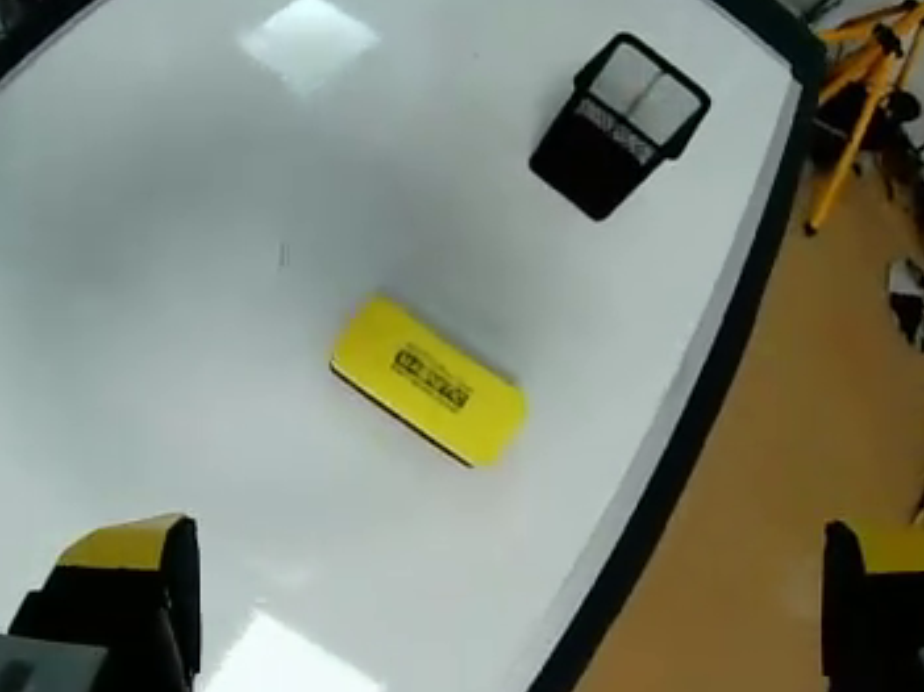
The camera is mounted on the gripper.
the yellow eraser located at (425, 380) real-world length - 10.9 centimeters.
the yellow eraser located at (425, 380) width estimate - 5.0 centimeters.
